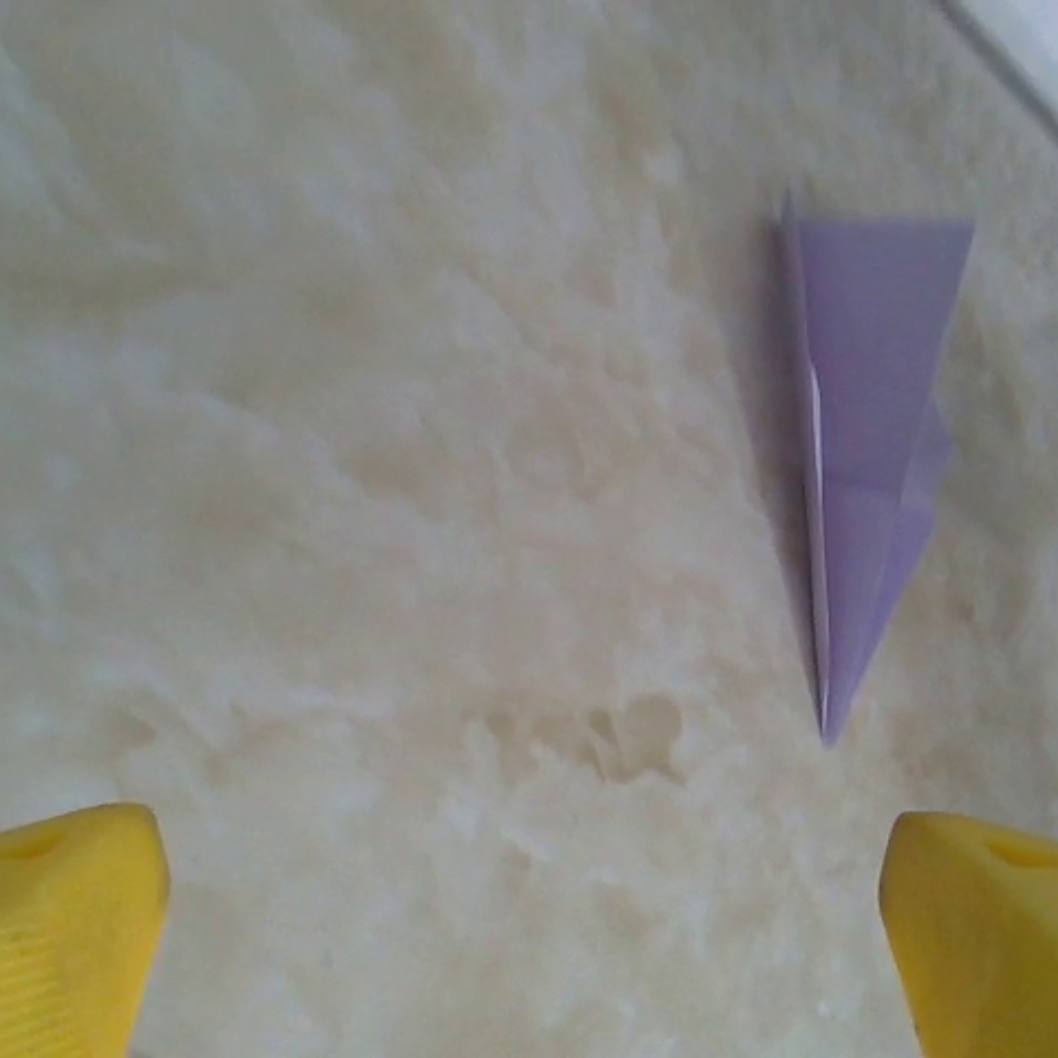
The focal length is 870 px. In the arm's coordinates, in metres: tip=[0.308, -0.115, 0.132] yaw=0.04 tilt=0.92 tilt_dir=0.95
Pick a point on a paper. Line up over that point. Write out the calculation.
Paper: pixel (871, 285)
Going straight down, the gripper lands at: (174, 790)
Error right in the image ≈ 0.223 m
Error up in the image ≈ 0.177 m
Image right, in the arm's axes = (cos(yaw), sin(yaw)) = (cos(0.04), sin(0.04)) = (0.999, 0.040)
Image up, in the arm's axes = (-sin(yaw), cos(yaw)) = (-0.040, 0.999)
Move = error right × image right + error up × image up = 0.223 × (0.999, 0.040) + 0.177 × (-0.040, 0.999) = (0.216, 0.186) m
New position = tip + move = (0.308, -0.115) + (0.216, 0.186) = (0.524, 0.071) m
Length of the move = √(0.216² + 0.186²) = 0.285 m
Already lined up (within 0.02 m)? 0.285 ≥ 0.02, so no
